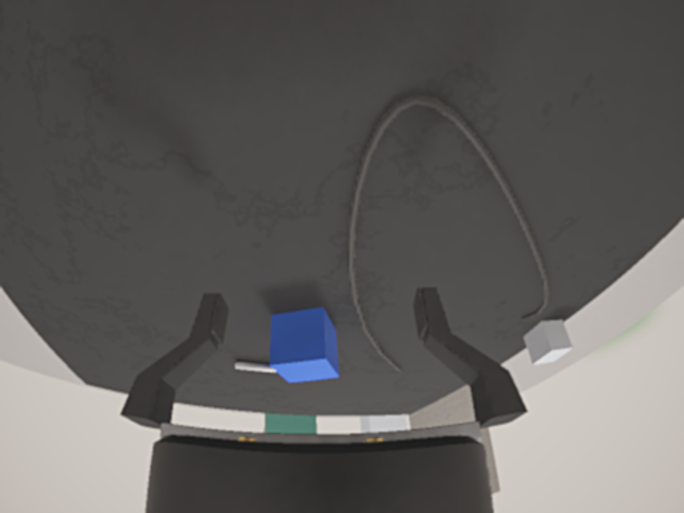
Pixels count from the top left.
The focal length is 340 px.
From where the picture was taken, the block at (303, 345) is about 20.8cm away.
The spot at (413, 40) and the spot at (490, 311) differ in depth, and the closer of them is the spot at (413, 40).
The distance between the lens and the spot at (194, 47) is 9.1cm.
